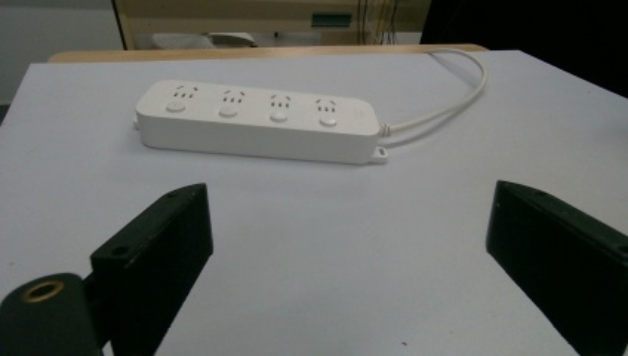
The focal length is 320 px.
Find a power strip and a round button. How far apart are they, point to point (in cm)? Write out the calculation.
Power strip: pixel (197, 116), depth: about 25.5 cm
Round button: pixel (175, 107), depth: about 25.7 cm
Offset in the image plane: about 2.0 cm
Depth offset = 25.7 - 25.5 = 0.2 cm
Straight-line distance = sqrt(offset in the image plane^2 + depth offset^2) = sqrt(2.0^2 + 0.2^2) = 2.0 cm
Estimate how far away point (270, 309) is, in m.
0.176
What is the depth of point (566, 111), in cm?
44.2
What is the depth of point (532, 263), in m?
0.079
